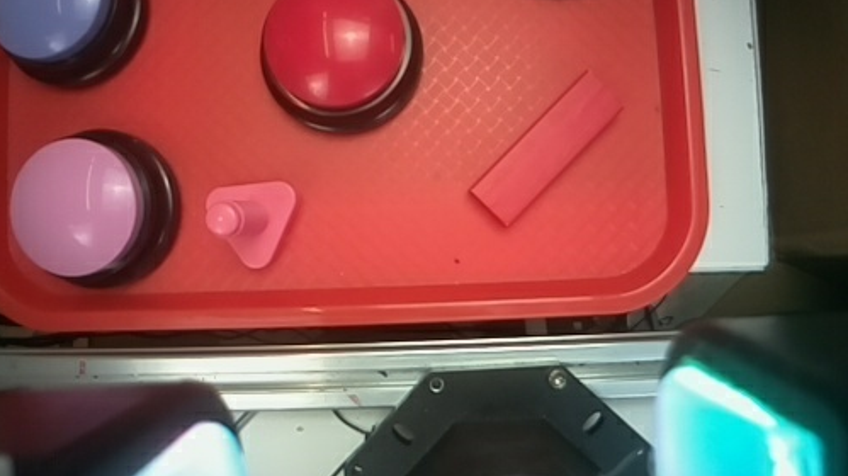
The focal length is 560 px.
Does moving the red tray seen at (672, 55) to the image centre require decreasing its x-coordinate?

yes

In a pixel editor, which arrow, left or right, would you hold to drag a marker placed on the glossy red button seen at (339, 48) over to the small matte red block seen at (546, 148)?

right

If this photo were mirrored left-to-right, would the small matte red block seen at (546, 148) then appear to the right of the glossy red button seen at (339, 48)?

no

